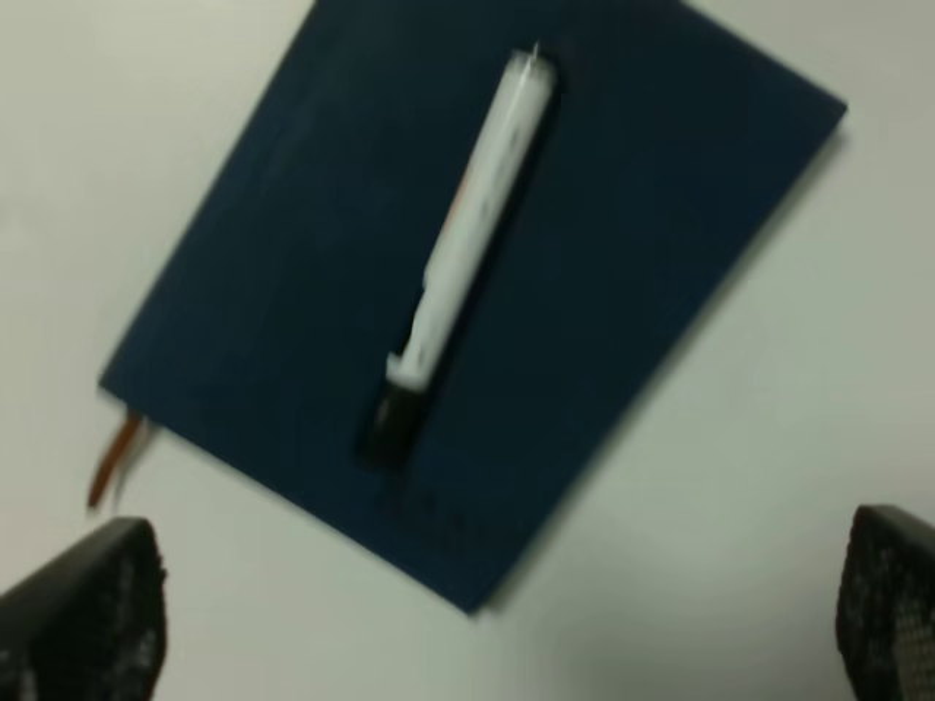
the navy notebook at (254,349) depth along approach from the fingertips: 0.17 m
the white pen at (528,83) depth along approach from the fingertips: 0.18 m
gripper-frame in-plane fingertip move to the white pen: right by 0.01 m, then up by 0.05 m
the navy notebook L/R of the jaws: left
